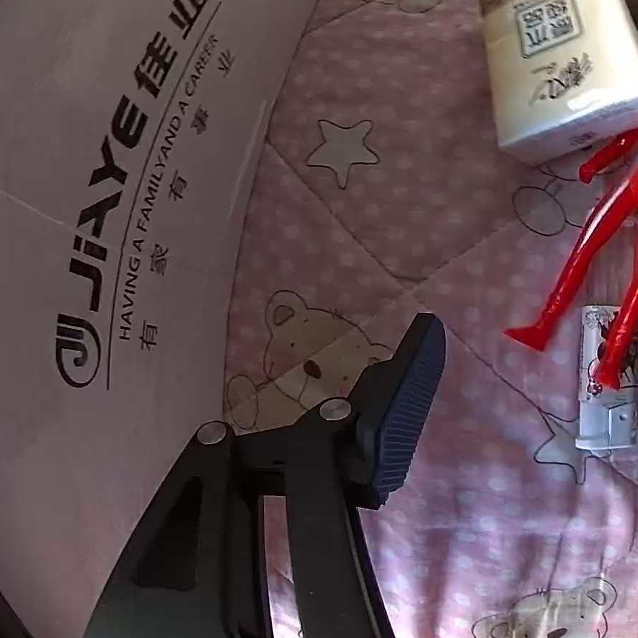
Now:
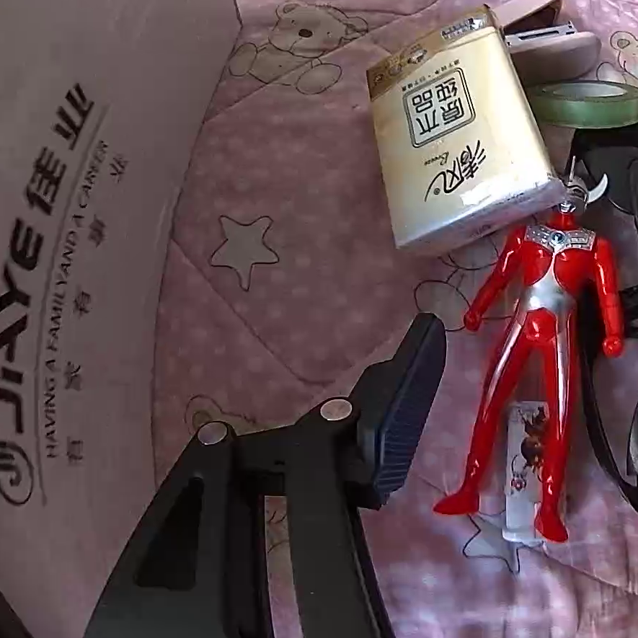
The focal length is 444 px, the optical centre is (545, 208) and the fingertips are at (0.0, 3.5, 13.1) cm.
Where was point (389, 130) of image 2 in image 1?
[499, 43]
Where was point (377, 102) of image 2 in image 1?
[488, 19]
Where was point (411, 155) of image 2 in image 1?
[520, 65]
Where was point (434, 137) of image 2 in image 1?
[543, 49]
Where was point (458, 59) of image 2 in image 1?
out of view
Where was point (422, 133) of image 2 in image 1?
[532, 46]
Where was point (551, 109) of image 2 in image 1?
out of view
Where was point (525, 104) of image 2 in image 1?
[631, 26]
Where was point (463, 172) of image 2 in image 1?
[569, 81]
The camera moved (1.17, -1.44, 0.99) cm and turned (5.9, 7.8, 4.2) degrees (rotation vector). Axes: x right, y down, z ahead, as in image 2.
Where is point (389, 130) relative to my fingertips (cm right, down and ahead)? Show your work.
Same point in image 1: (499, 43)
Lens distortion: too large to triangulate
Depth by eye ≈ 14.2 cm
Right of the camera ≈ -5.3 cm
Down from the camera ≈ -2.6 cm
Offset = (right, down, depth) − fingertips = (-5.3, -2.6, 14.2) − (0.0, 3.5, 13.1) = (-5.3, -6.1, 1.1) cm
Would closing now pinch that exact spot? no
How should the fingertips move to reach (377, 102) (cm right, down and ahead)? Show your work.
Same point in image 1: (488, 19)
Lens distortion: too large to triangulate
Depth by eye ≈ 14.8 cm
Right of the camera ≈ -6.0 cm
Down from the camera ≈ -3.8 cm
Offset = (right, down, depth) − fingertips = (-6.0, -3.8, 14.8) − (0.0, 3.5, 13.1) = (-6.0, -7.3, 1.7) cm
Would closing now pinch that exact spot? no
